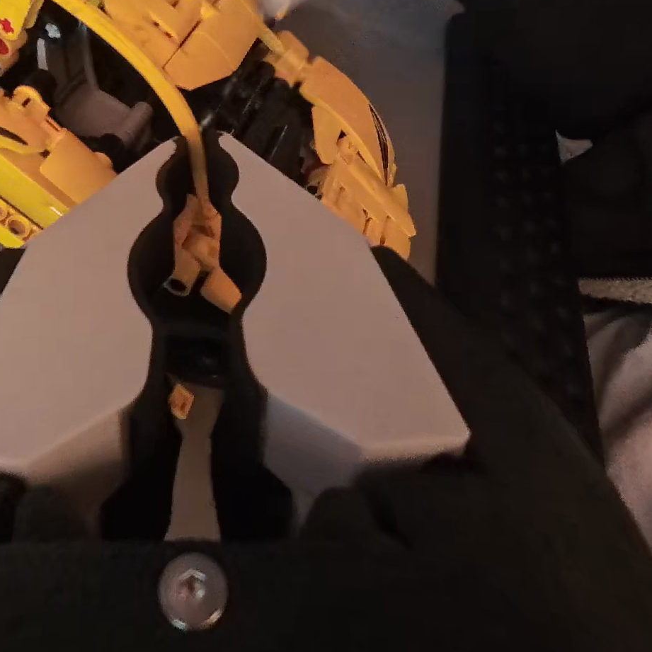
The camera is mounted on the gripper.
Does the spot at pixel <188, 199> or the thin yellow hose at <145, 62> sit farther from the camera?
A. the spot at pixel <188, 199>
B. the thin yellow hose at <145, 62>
A.
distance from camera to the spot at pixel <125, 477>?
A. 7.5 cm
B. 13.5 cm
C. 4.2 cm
A.
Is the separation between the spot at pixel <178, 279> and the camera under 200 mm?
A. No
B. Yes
B.
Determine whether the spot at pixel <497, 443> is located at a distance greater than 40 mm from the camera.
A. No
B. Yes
B.
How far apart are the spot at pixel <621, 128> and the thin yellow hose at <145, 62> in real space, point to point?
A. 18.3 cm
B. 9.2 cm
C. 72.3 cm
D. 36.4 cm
D.
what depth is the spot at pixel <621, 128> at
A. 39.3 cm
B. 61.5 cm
A.
